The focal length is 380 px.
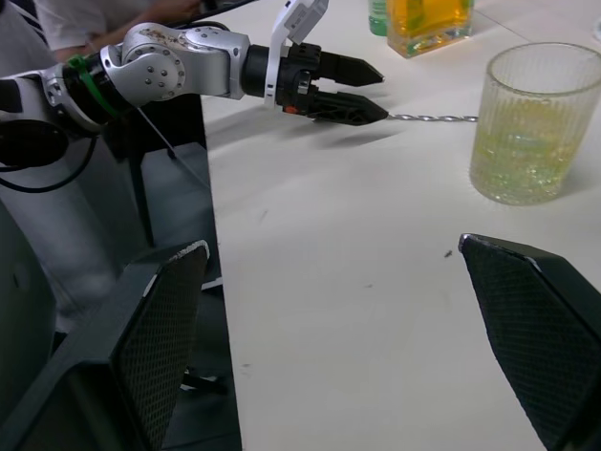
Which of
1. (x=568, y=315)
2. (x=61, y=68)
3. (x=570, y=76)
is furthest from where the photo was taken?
(x=61, y=68)

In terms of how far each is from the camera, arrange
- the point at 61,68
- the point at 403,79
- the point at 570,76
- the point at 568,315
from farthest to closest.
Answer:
the point at 403,79 → the point at 61,68 → the point at 570,76 → the point at 568,315

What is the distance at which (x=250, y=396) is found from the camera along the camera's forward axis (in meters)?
0.23

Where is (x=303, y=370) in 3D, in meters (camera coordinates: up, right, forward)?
(-0.093, 0.002, 0.240)

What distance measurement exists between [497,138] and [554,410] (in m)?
0.24

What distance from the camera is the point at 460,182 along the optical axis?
316 mm

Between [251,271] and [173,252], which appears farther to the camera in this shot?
[251,271]

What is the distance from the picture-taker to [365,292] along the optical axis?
0.27 meters

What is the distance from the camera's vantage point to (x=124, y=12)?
0.94 m

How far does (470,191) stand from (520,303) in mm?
253

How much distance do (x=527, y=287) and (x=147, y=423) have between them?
78mm

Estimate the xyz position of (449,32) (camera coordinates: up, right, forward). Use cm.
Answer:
(23.7, 18.2, 45.2)

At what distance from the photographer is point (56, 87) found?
1.113 feet

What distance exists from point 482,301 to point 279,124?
1.169 feet

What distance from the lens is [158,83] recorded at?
1.136ft

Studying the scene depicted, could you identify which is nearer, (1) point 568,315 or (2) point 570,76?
(1) point 568,315

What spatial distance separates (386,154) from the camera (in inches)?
13.98

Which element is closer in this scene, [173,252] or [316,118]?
[173,252]

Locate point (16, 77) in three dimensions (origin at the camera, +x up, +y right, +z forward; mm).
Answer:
(133, -257, 331)

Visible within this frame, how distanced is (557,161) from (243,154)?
279 mm

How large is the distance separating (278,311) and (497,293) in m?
0.20

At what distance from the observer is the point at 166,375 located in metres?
0.07

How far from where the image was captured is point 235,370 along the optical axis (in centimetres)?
24.8
